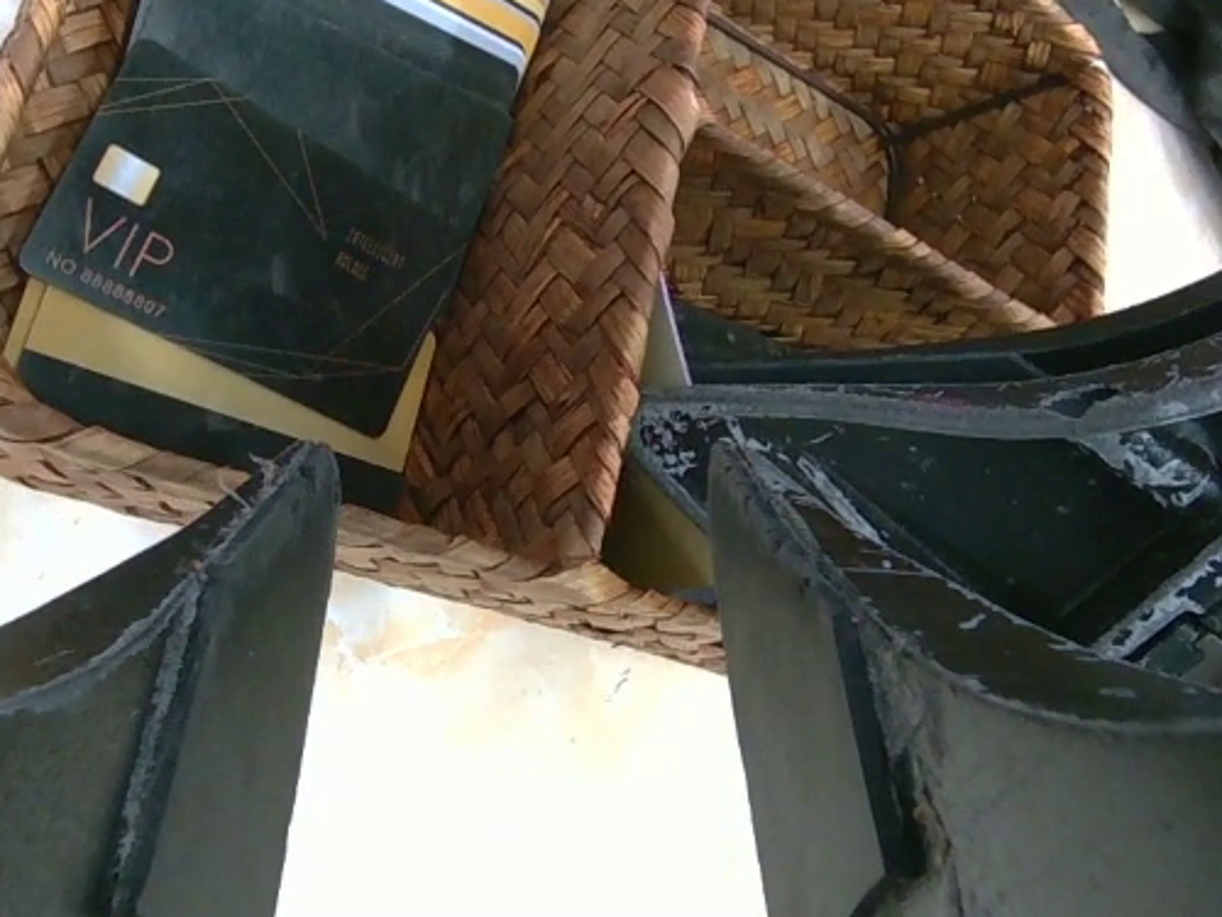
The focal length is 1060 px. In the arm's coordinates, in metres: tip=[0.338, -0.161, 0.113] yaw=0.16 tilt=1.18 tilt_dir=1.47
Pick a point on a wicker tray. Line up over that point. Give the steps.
Wicker tray: pixel (492, 541)
Spot straight below the gripper: (286, 514)
Error right in the picture ≈ 0.020 m
Error up in the picture ≈ -0.008 m
Picture right, in the arm's axes = (cos(yaw), sin(yaw)) = (cos(0.16), sin(0.16)) = (0.987, 0.159)
Picture up, in the arm's axes = (-sin(yaw), cos(yaw)) = (-0.159, 0.987)
Move = error right · picture right + error up · picture up = 0.020 · (0.987, 0.159) + (-0.008) · (-0.159, 0.987) = (0.021, -0.005) m
Target = tip + move = (0.338, -0.161) + (0.021, -0.005) = (0.359, -0.166) m
Distance to move = √(0.021² + (-0.005)²) = 0.022 m
Lined up before the move (within 0.02 m)? 0.022 ≥ 0.02, so no
